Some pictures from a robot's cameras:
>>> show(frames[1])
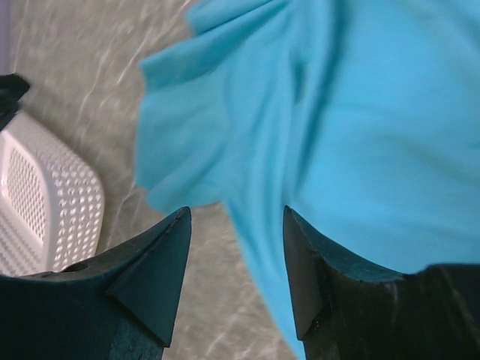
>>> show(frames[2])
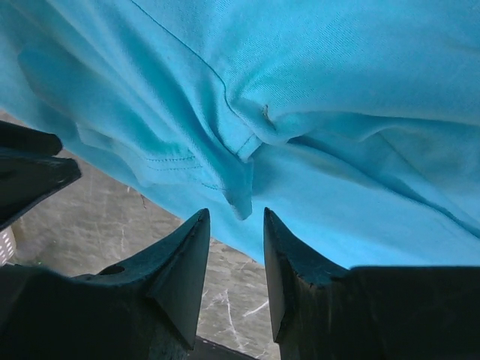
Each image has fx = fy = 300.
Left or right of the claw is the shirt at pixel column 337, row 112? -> Right, judging by the image.
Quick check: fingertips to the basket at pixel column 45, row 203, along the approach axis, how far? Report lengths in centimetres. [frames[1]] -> Around 10.4 cm forward.
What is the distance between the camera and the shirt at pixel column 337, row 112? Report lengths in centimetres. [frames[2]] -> I'd say 13.8 cm.
